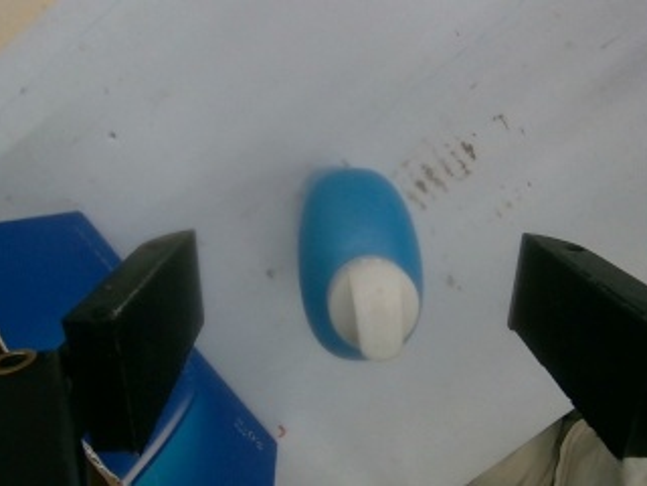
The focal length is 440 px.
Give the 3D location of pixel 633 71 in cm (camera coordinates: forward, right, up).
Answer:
(33.8, 23.7, 13.1)

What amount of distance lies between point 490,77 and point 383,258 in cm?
23.2

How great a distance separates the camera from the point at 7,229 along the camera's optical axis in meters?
0.236

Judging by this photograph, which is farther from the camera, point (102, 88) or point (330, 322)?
point (102, 88)

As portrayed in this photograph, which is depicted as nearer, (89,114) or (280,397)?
(89,114)

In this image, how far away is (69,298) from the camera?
0.802 feet

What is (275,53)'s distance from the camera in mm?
319

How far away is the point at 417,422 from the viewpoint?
14.83 inches

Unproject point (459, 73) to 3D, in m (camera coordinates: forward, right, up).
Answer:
(0.330, 0.102, 0.126)

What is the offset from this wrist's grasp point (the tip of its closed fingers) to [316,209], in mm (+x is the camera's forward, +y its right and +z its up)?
(85, -10, 23)

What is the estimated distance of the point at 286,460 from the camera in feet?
1.227

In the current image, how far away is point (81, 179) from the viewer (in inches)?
12.79

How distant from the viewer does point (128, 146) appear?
12.72 inches

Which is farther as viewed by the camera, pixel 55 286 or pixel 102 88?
pixel 102 88

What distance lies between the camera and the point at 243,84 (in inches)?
12.64

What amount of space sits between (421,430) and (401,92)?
0.916 feet

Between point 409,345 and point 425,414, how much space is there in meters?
0.065

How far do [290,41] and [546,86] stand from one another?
7.75 inches

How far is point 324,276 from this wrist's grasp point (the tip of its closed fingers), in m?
0.062

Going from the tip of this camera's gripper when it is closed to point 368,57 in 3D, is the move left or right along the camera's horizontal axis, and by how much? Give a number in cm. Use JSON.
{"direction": "right", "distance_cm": 2.6}

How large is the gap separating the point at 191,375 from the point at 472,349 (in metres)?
0.227

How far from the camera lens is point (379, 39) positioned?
0.322 metres

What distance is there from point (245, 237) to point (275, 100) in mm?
106

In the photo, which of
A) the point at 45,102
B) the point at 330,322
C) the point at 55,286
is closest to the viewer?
the point at 330,322

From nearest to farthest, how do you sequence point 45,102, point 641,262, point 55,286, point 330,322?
point 330,322 < point 55,286 < point 45,102 < point 641,262

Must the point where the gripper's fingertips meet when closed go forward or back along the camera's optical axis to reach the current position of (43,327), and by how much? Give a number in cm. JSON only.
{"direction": "forward", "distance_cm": 9.8}

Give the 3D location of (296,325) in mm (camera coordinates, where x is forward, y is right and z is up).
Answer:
(355, -22, -66)
